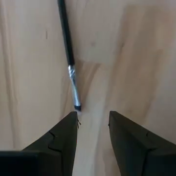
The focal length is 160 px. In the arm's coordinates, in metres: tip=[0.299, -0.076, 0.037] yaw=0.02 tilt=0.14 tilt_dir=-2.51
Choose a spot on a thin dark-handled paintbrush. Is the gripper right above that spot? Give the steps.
Thin dark-handled paintbrush: at (68, 51)
Going straight down, the gripper lands at: (96, 89)
Offset right in the picture ≈ -0.025 m
Offset up in the picture ≈ 0.036 m
Picture right, in the arm's axes = (cos(yaw), sin(yaw)) = (cos(0.02), sin(0.02)) = (1.000, 0.020)
Picture up, in the arm's axes = (-sin(yaw), cos(yaw)) = (-0.020, 1.000)
Move = offset right · picture right + offset up · picture up = -0.025 · (1.000, 0.020) + 0.036 · (-0.020, 1.000) = (-0.026, 0.035) m
New position = tip + move = (0.299, -0.076) + (-0.026, 0.035) = (0.273, -0.041) m
Length of the move = √((-0.026)² + 0.035²) = 0.044 m
Lined up (within 0.02 m)? 0.044 ≥ 0.02, so no
